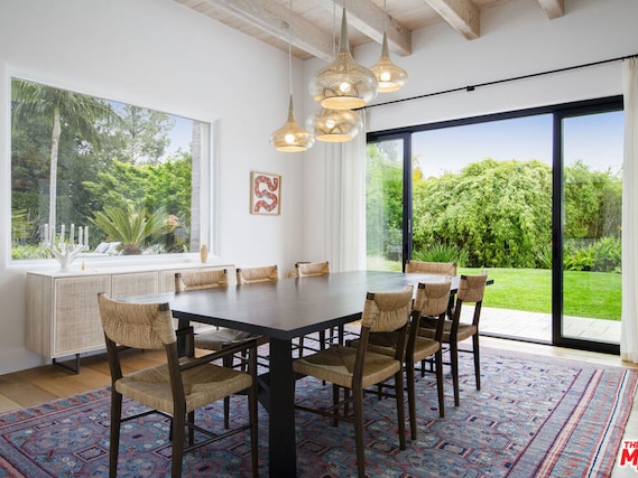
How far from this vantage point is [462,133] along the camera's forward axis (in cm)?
730

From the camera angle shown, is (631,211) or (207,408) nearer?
(207,408)

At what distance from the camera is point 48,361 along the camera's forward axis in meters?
3.82

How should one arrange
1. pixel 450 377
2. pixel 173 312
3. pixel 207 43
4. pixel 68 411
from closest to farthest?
pixel 173 312
pixel 68 411
pixel 450 377
pixel 207 43

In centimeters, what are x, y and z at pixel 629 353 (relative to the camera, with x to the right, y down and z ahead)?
(271, 100, 407)

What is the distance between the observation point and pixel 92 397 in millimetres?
3056

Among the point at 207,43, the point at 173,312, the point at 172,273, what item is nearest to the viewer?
the point at 173,312

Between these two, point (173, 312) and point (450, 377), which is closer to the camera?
point (173, 312)

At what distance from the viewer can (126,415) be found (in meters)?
2.75

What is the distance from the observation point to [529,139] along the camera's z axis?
6777 mm

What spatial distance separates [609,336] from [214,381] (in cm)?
397

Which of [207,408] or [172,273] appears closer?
[207,408]

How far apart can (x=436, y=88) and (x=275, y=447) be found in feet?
14.5

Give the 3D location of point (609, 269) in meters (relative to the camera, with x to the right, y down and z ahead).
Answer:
(2.74, 0.29, 4.41)

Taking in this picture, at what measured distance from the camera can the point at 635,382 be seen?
3468 mm

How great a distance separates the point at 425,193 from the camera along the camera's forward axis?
821 cm

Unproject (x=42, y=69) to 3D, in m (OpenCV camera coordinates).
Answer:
(-2.23, -1.37, 3.71)

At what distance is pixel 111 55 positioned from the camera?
13.7 ft

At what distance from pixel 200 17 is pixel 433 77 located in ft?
8.68

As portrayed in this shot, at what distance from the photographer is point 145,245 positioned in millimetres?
4645

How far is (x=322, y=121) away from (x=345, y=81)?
25.5 inches

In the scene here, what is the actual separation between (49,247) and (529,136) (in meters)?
6.26

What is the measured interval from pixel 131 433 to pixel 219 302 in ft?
2.93
